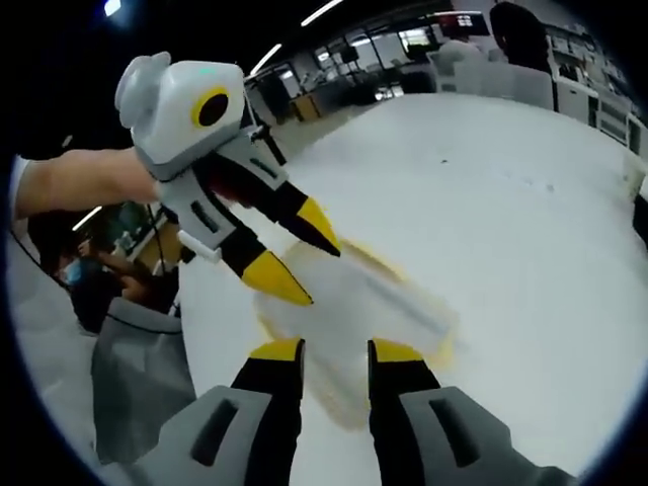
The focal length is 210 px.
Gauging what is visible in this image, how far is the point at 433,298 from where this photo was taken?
0.201m

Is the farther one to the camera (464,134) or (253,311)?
(464,134)

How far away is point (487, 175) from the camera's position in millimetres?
275

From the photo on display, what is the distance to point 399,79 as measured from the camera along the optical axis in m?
3.346

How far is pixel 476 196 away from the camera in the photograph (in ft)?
0.848

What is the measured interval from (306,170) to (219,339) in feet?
1.504

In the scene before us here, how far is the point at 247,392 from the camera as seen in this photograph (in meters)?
0.056

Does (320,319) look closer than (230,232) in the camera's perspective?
No

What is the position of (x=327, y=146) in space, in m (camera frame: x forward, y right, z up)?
(0.634, -0.017, 0.319)

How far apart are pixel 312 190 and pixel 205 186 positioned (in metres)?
0.349

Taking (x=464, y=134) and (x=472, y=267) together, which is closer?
(x=472, y=267)

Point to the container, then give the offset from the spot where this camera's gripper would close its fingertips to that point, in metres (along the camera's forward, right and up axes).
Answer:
(365, 309), offset (0.100, 0.024, -0.014)

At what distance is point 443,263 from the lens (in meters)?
0.221

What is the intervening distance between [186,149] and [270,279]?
97 mm

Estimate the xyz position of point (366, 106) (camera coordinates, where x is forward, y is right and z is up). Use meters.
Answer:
(3.757, 0.689, 2.904)

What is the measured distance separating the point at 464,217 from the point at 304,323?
24.9 centimetres

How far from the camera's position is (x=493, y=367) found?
0.419ft

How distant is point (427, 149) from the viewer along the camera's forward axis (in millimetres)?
394
